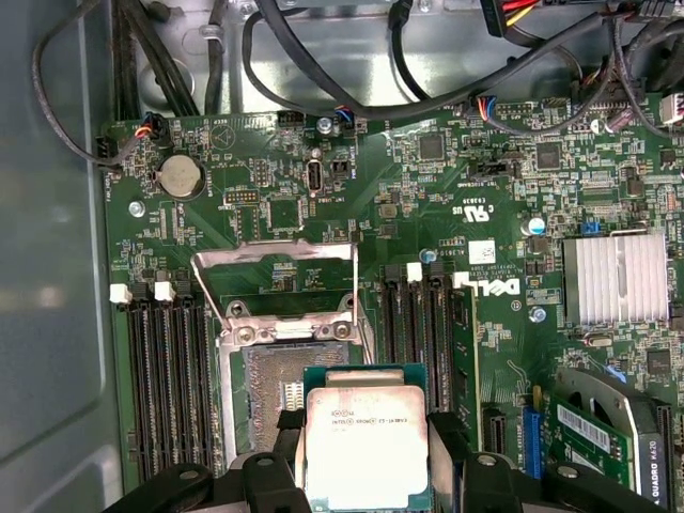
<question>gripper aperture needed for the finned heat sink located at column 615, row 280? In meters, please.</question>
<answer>0.044 m</answer>
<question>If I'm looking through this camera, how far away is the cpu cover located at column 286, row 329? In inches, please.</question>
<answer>7.9 in</answer>
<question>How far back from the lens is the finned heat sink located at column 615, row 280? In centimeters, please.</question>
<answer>19.9 cm</answer>
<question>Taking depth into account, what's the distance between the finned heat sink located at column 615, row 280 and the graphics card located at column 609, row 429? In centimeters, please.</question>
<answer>8.0 cm</answer>
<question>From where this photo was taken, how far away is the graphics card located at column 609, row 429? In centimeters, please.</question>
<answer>14.8 cm</answer>
